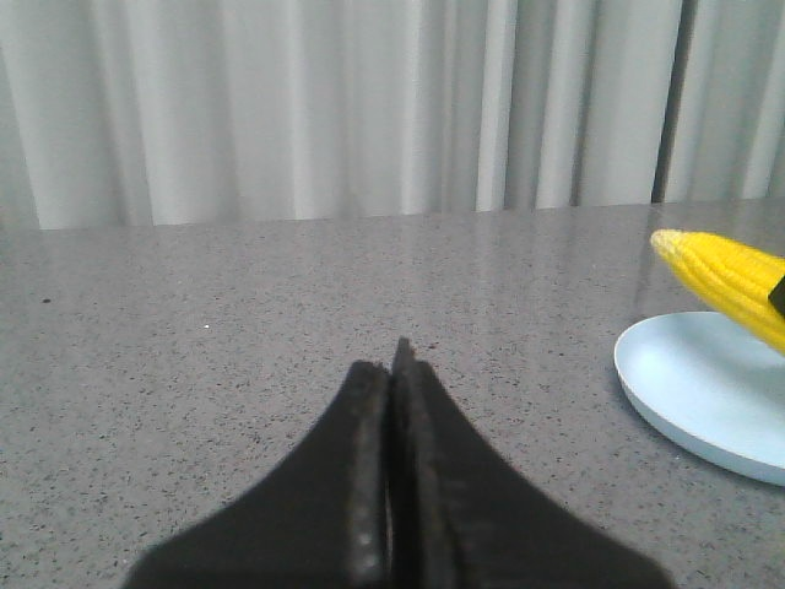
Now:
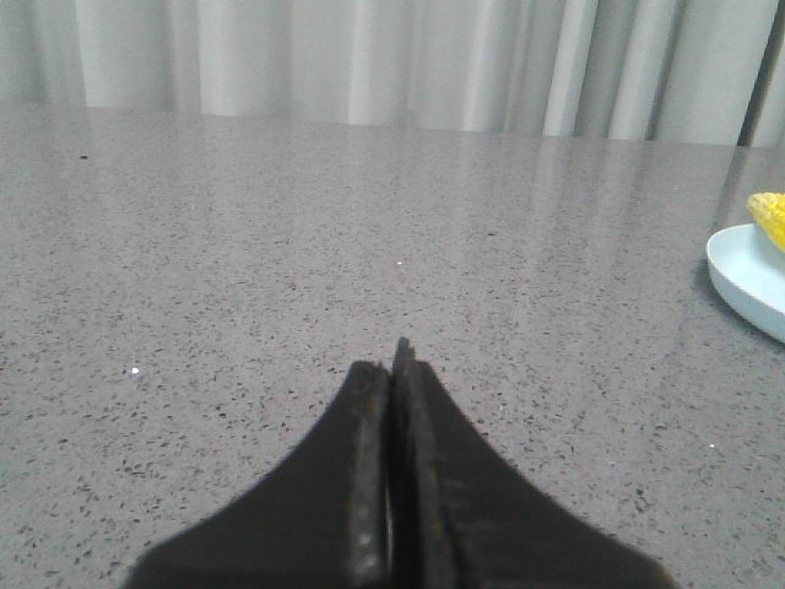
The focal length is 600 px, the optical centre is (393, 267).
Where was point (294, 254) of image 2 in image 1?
[255, 393]
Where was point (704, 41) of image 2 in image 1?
[611, 113]
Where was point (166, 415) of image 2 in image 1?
out of view
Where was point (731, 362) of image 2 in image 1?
[638, 468]
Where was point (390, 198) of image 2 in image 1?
[339, 310]
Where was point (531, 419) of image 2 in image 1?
hidden
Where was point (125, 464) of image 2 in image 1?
out of view
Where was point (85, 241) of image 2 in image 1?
[59, 405]
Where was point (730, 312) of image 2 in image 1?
[639, 410]
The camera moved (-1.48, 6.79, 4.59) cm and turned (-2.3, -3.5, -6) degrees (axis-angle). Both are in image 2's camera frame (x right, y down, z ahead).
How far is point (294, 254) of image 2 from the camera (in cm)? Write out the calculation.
In image 1: (255, 393)
Lens distortion: small
With the camera's turn undone = (255, 393) rotated by (2.3, 3.5, 6) degrees = (283, 354)
Shift in y = 354 − 254 = 100 px
Pixels from centre = 354 − 267 = 87 px
Depth = (focal length × move down − pixels from centre × move ahead) ÷ shift = (600 × 6.79 − 87 × 4.59) ÷ 100 = (4074 − 399.33) ÷ 100 = 3674.67 ÷ 100 = 36.7 cm
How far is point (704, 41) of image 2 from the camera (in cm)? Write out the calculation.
In image 1: (611, 113)
Lens distortion: small
With the camera's turn undone = (611, 113) rotated by (2.3, 3.5, 6) degrees = (673, 109)
Shift in y = 109 − 41 = 68 px
Pixels from centre = 109 − 267 = -158 px
Depth = (focal length × move down − pixels from centre × move ahead) ÷ shift = (600 × 6.79 − (-158) × 4.59) ÷ 68 = (4074 − (-725.22)) ÷ 68 = 4799.22 ÷ 68 = 70.6 cm
